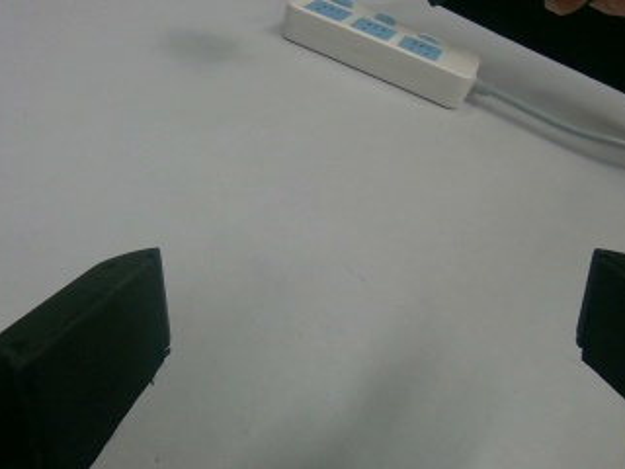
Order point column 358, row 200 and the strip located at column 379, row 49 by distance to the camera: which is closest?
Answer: point column 358, row 200
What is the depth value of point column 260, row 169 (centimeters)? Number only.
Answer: 23.6
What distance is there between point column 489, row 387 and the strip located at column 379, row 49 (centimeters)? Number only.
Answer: 26.7
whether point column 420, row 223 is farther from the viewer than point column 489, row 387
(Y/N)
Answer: Y
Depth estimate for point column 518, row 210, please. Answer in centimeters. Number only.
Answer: 26.3
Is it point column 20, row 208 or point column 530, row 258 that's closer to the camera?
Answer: point column 20, row 208
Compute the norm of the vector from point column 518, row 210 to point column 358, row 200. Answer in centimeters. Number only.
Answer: 10.9
